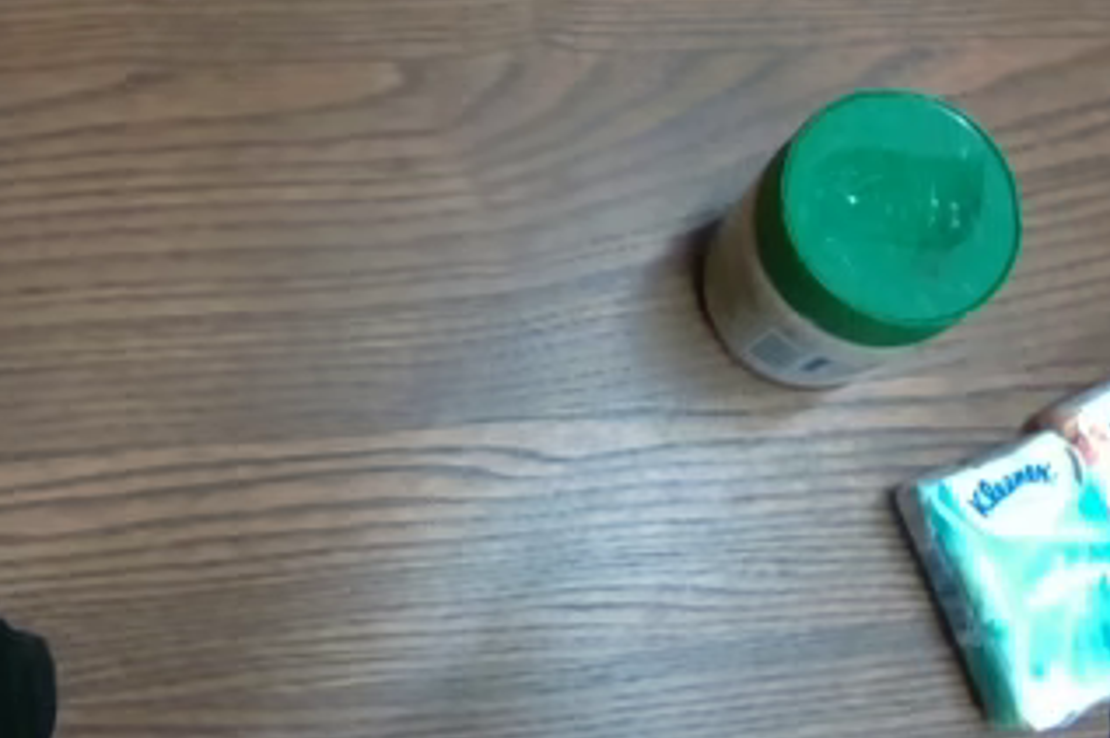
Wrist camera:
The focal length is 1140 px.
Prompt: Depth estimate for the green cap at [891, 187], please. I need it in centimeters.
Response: 29.3

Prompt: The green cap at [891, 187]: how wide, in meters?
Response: 0.069

